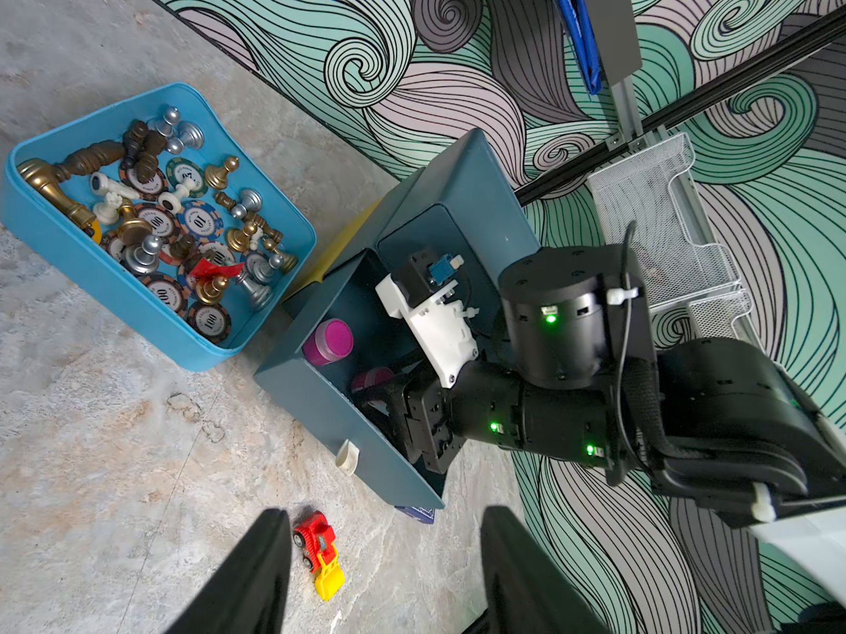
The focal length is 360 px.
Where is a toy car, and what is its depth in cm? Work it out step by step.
Pixel: (313, 533)
Opposite edges: (306, 520), (338, 589)
Size in the image = √((338 - 306)² + (589 - 520)²) = 76 px
Physical size ≈ 7.5 cm
Distance from the camera = focal length · physical size / size in the image = 360 · 7.5 / 76 = 35.5 cm
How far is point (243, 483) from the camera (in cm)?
32.1
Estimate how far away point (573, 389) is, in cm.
21.9
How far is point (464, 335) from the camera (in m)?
0.282
